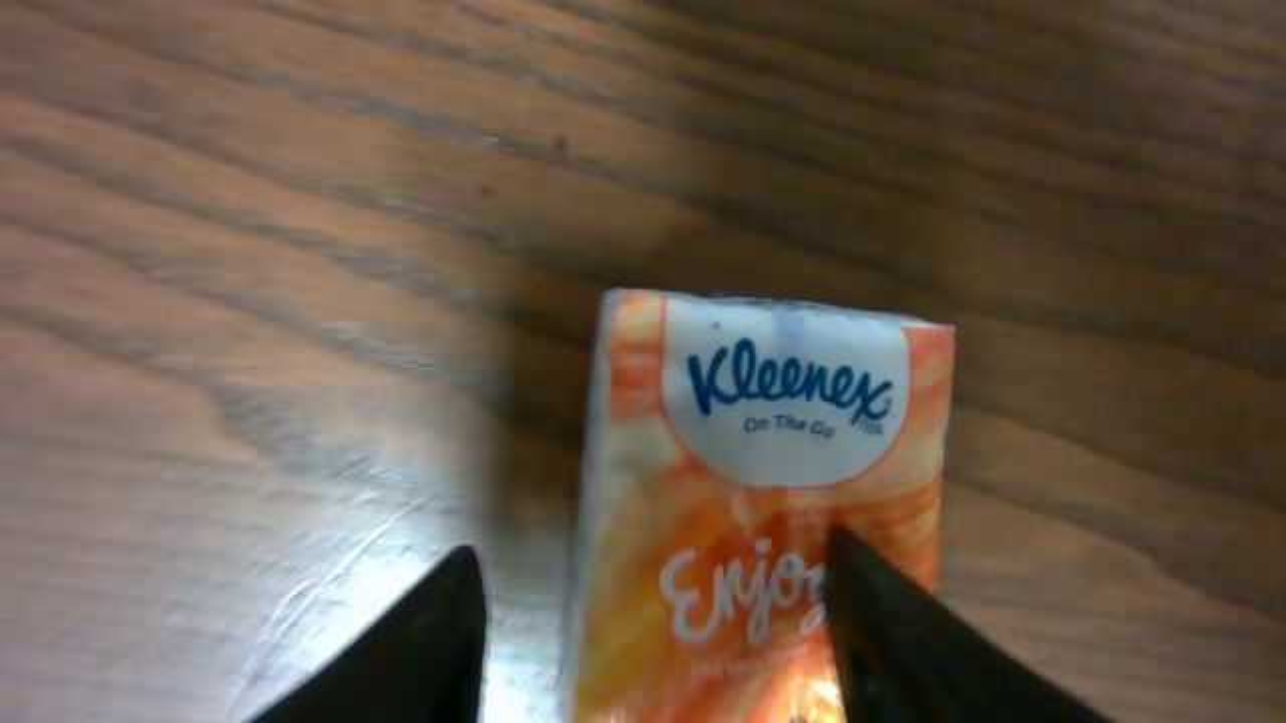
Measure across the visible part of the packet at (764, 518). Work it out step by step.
Physical span ≈ 5.3 cm
Endpoints: (583, 504), (937, 532)
Apparent span = sqrt((937 - 583)^2 + (532 - 504)^2) = 355 px
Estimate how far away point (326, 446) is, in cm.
11.3
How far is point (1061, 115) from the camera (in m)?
0.122
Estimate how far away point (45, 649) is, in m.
0.111
